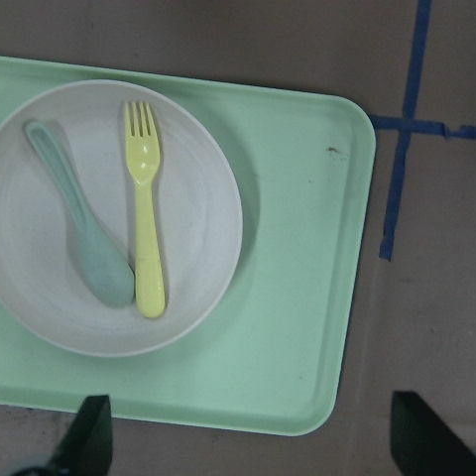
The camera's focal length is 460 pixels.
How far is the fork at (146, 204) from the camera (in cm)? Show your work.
Real span ≈ 16.3 cm
Opposite edges: (139, 101), (154, 316)
Span in the image = √((154 - 139)² + (316 - 101)²) = 216 px
Depth = focal length · real span / span in the image = 460 · 16.3 / 216 = 34.7 cm
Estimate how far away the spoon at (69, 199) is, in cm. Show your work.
Real span ≈ 15.4 cm
Opposite edges: (30, 121), (122, 305)
Span in the image = √((122 - 30)² + (305 - 121)²) = 206 px
Depth = focal length · real span / span in the image = 460 · 15.4 / 206 = 34.4 cm
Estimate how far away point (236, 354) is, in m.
0.374
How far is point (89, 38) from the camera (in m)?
0.340
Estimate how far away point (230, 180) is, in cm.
33.2
